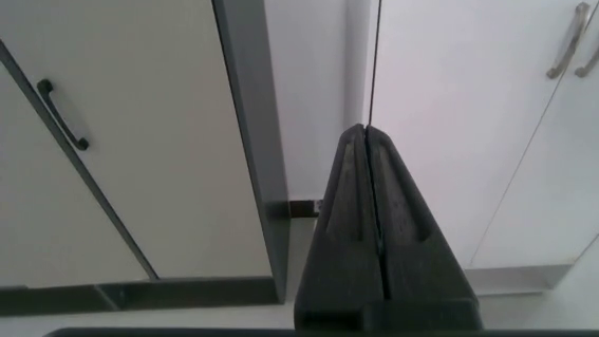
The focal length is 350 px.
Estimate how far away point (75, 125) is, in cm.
41.2
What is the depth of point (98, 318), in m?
0.707
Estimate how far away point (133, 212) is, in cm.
51.4
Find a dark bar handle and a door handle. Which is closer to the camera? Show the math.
Dark bar handle: at (45, 88), depth ≈ 37.4 cm
Door handle: at (581, 19), depth ≈ 33.8 cm
Depths: 33.8 < 37.4
Answer: door handle
